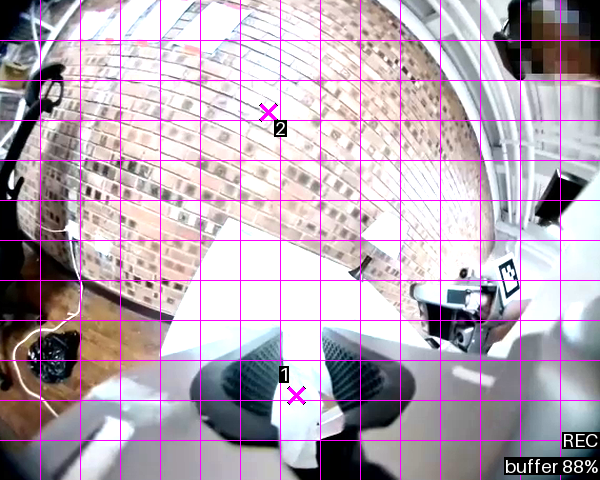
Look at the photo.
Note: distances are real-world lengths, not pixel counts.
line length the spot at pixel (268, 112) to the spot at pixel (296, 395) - 81.7 centimeters.
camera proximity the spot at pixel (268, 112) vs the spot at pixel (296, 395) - The spot at pixel (296, 395).
